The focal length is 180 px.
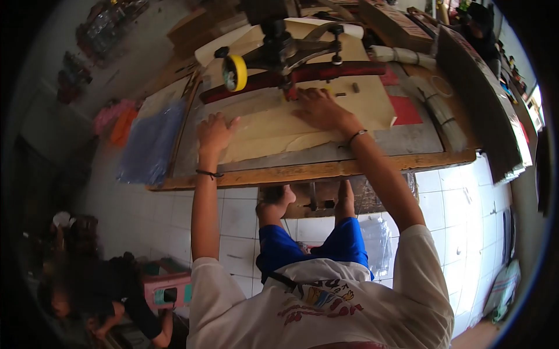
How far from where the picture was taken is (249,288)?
107.1 centimetres

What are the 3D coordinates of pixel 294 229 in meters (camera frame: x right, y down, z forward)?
(0.126, 0.385, 1.153)

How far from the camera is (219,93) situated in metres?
0.402

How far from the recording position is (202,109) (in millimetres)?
523

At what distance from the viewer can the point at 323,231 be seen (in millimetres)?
1123

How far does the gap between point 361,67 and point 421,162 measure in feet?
0.866

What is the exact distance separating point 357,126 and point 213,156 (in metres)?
0.311

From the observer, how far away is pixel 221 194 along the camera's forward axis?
1376 mm

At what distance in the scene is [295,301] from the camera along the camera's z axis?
31.0 centimetres

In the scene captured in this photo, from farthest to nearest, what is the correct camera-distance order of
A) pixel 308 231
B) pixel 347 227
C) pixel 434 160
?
pixel 308 231 > pixel 347 227 > pixel 434 160

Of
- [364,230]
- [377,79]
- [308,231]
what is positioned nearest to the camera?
[377,79]

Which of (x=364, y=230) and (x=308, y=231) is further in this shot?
(x=308, y=231)

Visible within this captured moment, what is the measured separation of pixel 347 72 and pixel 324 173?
0.248 meters

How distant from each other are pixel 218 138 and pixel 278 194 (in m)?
0.873

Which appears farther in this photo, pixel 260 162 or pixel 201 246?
pixel 260 162

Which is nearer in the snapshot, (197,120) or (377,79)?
(377,79)

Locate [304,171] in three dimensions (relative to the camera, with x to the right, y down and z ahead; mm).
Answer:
(61, 0, 374)

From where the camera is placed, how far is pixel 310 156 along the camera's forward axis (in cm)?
38.2

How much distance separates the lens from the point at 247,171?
408mm

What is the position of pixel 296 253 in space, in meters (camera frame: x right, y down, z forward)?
(0.074, 0.289, 0.580)

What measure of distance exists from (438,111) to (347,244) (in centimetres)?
49.8

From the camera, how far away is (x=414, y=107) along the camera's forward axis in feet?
1.130

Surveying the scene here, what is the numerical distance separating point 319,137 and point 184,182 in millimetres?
369
